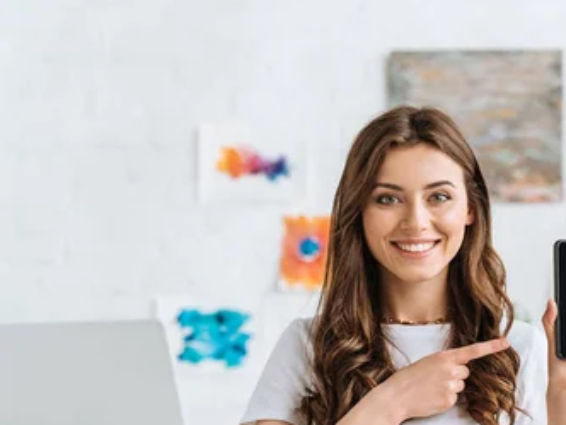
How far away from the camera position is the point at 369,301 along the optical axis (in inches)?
78.9

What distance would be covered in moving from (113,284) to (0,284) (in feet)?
1.02

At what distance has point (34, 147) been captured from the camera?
12.6 ft

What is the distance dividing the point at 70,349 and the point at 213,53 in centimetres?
272

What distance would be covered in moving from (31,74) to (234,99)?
574 mm

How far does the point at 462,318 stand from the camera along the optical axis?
6.61ft

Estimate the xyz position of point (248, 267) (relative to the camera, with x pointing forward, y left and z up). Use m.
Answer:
(3.78, 0.10, -0.15)

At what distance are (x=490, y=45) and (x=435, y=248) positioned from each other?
193 cm

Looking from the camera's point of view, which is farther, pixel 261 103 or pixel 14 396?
pixel 261 103

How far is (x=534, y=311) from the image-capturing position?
3.67 meters

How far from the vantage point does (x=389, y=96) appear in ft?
12.4

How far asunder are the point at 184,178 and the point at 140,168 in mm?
127

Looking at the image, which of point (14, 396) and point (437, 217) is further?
point (437, 217)

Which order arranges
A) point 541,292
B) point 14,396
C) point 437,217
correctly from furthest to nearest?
point 541,292, point 437,217, point 14,396

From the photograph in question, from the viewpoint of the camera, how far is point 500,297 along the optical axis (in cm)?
203

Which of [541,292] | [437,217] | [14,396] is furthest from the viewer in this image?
[541,292]

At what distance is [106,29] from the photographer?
3861 mm

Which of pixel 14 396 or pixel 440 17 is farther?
pixel 440 17

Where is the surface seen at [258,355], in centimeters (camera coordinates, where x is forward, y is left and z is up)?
(375, 7, -39)

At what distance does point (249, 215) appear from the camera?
149 inches

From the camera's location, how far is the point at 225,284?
12.4 ft

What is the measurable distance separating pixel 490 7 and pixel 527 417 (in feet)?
6.60

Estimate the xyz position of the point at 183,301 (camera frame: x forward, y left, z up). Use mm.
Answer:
(3786, 274, -244)
